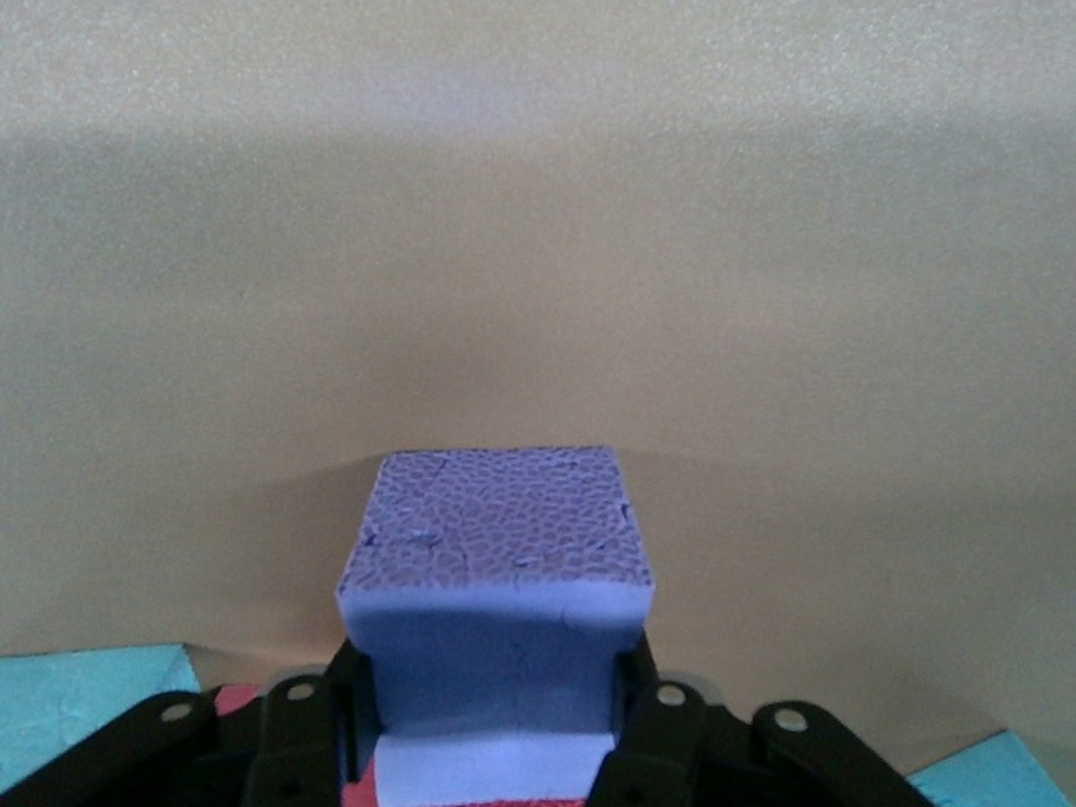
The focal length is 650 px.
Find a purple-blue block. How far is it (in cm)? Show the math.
Pixel: (498, 580)
Endpoints: (338, 594), (652, 588)
Size in the image = sqrt((652 - 338)^2 + (594 - 588)^2) = 314 px
True size: about 6.0 cm
Distance = focal length * true size / size in the image = 650 * 6.0 / 314 = 12.4 cm
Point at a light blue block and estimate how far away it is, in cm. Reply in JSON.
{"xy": [58, 696], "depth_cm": 18.5}
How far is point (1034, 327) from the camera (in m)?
0.16
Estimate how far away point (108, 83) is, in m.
0.14
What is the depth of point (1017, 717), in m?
0.22
